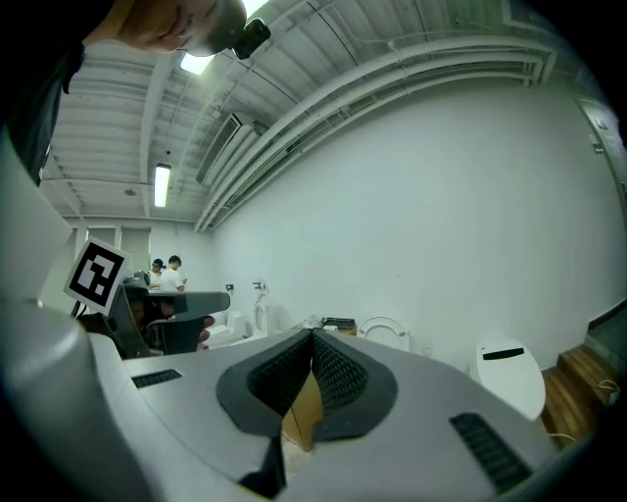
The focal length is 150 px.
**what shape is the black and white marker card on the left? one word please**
square

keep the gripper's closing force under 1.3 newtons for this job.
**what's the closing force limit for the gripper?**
1.3 newtons

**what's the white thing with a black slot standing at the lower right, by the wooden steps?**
a toilet lid or seat

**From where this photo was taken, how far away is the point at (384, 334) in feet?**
Approximately 2.8 ft.

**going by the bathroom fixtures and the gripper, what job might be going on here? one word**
cleaning

